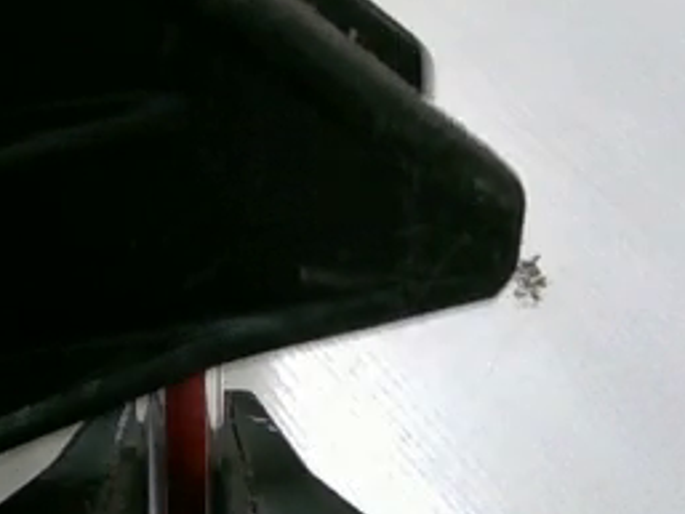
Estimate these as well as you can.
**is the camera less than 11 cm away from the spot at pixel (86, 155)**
yes

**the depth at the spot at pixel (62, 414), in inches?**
3.4 in

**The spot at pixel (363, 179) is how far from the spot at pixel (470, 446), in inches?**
13.3 in

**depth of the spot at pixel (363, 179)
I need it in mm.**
89 mm

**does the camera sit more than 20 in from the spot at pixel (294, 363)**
no

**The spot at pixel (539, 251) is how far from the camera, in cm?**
45.9 cm

